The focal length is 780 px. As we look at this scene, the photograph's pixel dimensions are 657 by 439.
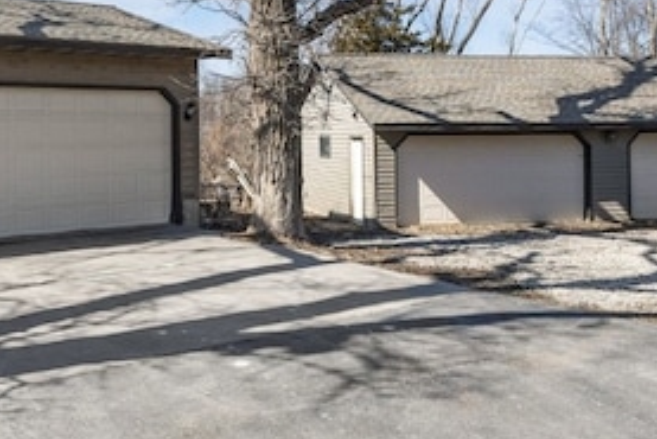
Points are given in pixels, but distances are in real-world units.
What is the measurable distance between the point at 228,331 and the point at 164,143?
6390 millimetres

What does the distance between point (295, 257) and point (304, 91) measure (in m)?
2.75

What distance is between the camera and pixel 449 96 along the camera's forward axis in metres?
17.3

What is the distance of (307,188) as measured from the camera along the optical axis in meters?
18.7

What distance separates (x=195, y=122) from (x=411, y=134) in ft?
17.2

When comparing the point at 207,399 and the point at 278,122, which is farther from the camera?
the point at 278,122

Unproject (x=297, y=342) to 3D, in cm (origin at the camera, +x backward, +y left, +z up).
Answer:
(-619, 27, -94)

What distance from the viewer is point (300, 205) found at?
11849mm

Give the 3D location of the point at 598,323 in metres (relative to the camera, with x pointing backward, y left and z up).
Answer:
(-7.41, -2.30, -0.87)

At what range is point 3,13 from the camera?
11188 mm

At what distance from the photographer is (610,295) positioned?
8967 mm

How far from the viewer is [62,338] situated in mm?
6004

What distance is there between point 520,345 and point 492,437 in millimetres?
2073

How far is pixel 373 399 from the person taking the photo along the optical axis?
4981mm

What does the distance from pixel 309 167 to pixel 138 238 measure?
811 cm

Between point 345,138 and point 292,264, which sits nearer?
point 292,264

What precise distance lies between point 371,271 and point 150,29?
607 centimetres

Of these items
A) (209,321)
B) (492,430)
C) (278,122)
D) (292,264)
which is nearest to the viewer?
(492,430)

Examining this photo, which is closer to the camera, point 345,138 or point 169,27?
point 169,27

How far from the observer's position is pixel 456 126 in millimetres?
16063

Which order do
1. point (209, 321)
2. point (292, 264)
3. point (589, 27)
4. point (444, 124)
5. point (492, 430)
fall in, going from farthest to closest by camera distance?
1. point (589, 27)
2. point (444, 124)
3. point (292, 264)
4. point (209, 321)
5. point (492, 430)

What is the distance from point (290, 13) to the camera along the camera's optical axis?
11.2m

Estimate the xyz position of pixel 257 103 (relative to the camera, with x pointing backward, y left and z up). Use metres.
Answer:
(-11.35, 1.07, 1.72)
